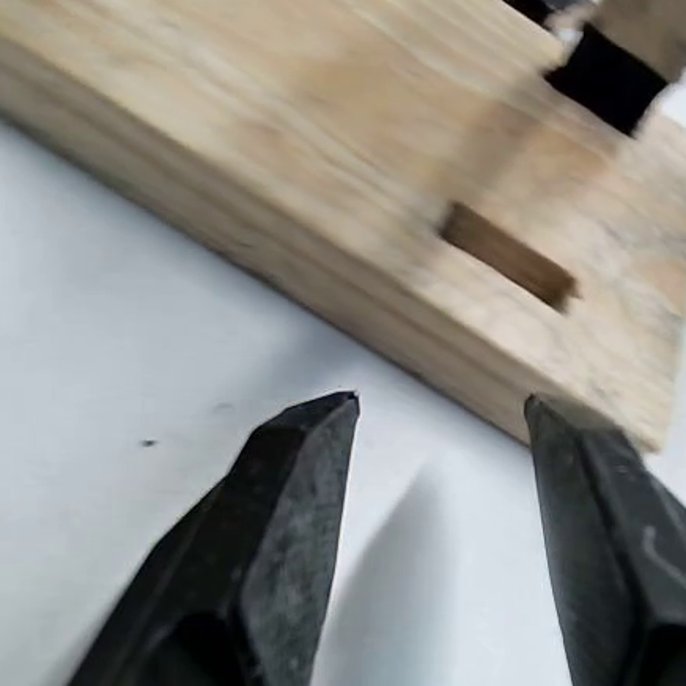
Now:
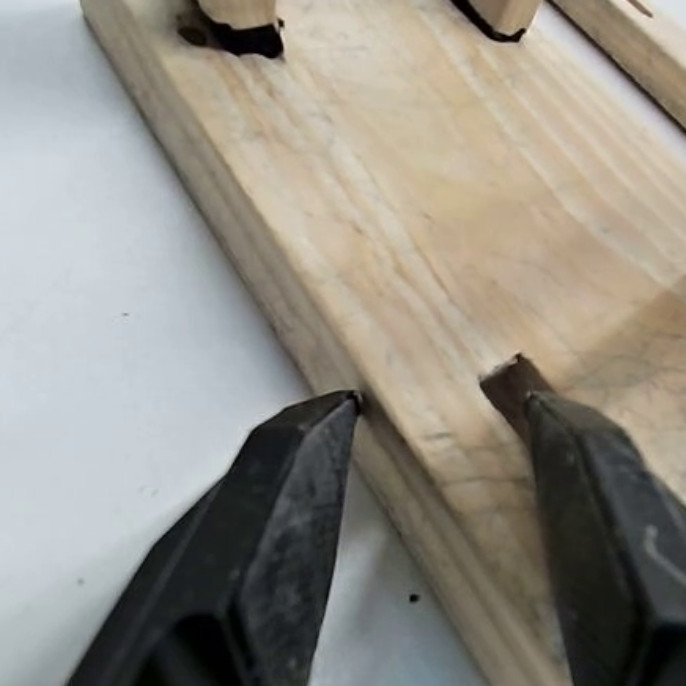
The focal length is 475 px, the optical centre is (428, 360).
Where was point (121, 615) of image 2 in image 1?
on the gripper
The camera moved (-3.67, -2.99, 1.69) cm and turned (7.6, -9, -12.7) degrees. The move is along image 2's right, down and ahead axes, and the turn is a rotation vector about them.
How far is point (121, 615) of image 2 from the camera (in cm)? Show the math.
Same point in image 1: it moves with the camera, so can't triangulate
Depth by eye ≈ 5.5 cm
